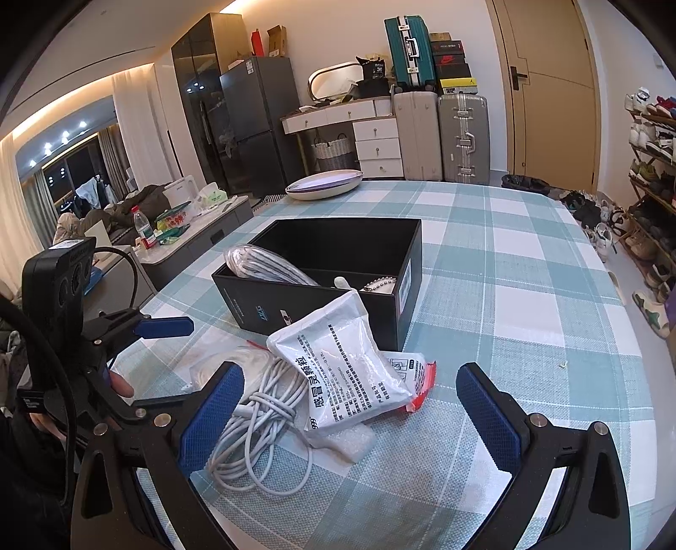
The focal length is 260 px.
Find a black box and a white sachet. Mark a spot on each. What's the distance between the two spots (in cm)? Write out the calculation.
Black box: at (380, 313), depth: about 17.2 cm
White sachet: at (347, 364), depth: about 15.0 cm
Offset across the image: about 3.6 cm
Depth offset = 17.2 - 15.0 = 2.2 cm
Total distance = sqrt(offset across the image^2 + depth offset^2) = sqrt(3.6^2 + 2.2^2) = 4.2 cm
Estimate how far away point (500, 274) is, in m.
0.27
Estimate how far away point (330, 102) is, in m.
1.67
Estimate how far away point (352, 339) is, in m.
0.15
